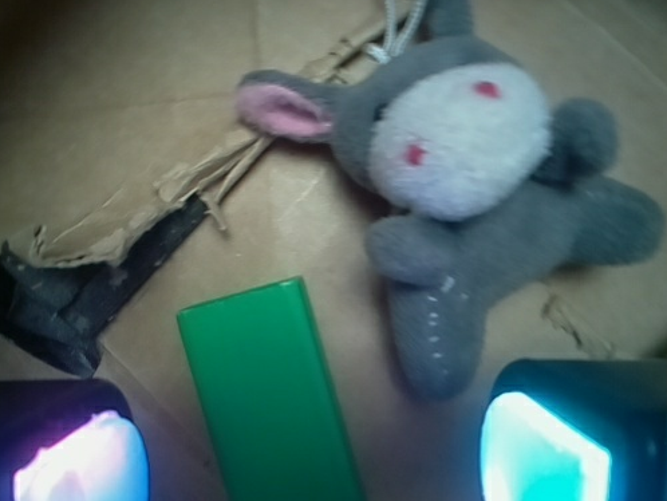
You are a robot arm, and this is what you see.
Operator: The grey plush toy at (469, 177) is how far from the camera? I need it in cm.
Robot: The camera is 7.3 cm from the grey plush toy at (469, 177).
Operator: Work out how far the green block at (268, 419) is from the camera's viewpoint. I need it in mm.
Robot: I'd say 97 mm.
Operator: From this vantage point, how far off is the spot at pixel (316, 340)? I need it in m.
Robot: Close to 0.101 m.
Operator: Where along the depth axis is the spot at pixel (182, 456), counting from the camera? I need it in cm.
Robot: The camera is 11.2 cm from the spot at pixel (182, 456).
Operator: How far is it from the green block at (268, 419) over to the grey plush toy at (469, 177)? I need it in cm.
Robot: Approximately 6.6 cm.
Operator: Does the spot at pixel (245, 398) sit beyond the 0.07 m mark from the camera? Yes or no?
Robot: yes
